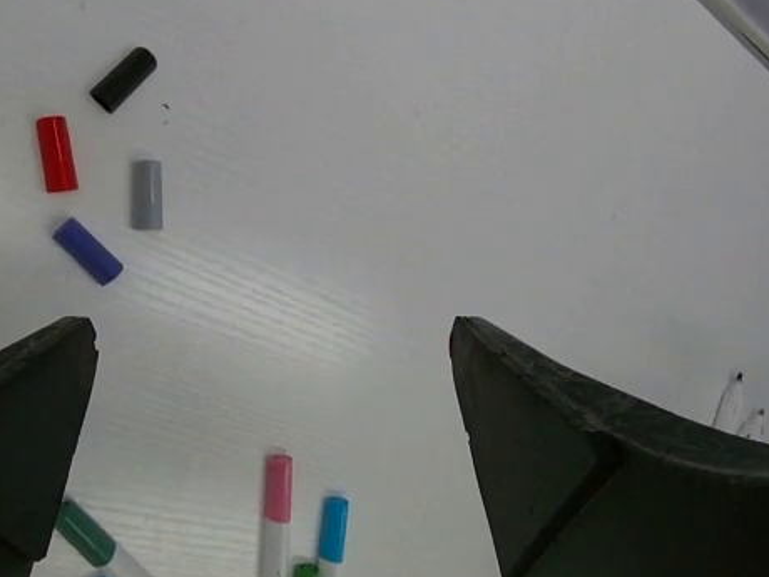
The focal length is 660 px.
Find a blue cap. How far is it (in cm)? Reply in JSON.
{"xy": [335, 507], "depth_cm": 33.5}
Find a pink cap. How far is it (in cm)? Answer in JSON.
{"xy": [280, 465], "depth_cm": 31.9}
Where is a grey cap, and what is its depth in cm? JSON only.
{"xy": [146, 218], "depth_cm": 28.3}
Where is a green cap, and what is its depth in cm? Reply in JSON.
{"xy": [305, 574], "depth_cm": 32.8}
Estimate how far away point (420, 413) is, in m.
0.367
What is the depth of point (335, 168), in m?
0.337
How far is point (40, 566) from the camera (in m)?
0.269
